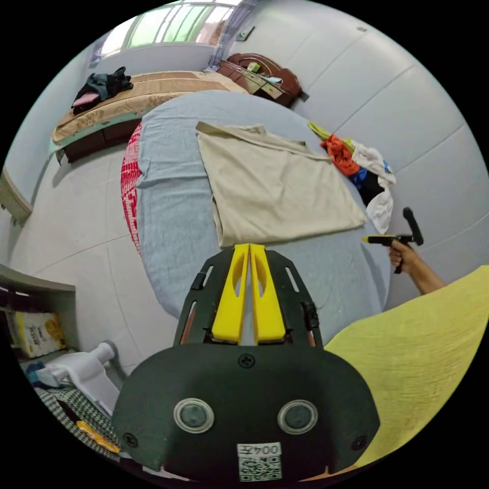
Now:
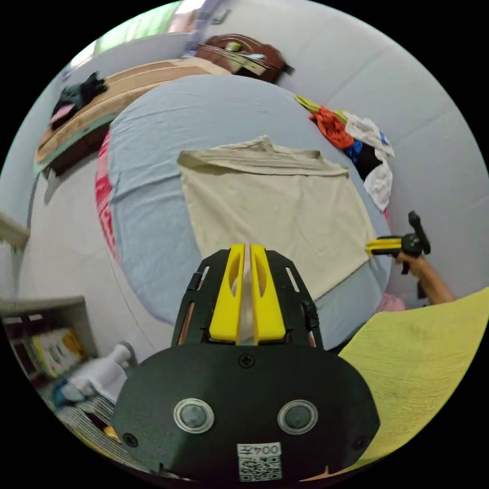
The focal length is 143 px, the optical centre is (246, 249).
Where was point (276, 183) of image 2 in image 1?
[291, 198]
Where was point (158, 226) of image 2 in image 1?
[184, 218]
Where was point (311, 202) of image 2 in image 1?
[320, 219]
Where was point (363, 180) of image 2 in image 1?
[366, 205]
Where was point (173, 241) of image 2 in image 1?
[198, 234]
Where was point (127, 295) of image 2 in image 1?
[140, 279]
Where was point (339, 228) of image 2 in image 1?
[344, 245]
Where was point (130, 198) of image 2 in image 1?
[159, 187]
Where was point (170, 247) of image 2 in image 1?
[195, 238]
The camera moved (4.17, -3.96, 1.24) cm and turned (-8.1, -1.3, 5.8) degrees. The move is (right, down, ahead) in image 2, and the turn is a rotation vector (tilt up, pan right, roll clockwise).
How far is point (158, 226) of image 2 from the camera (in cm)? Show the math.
Same point in image 1: (184, 218)
Lens distortion: too large to triangulate
Depth by eye ≈ 22.4 cm
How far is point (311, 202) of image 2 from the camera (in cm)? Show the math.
Same point in image 1: (320, 219)
Lens distortion: too large to triangulate
Depth by eye ≈ 36.5 cm
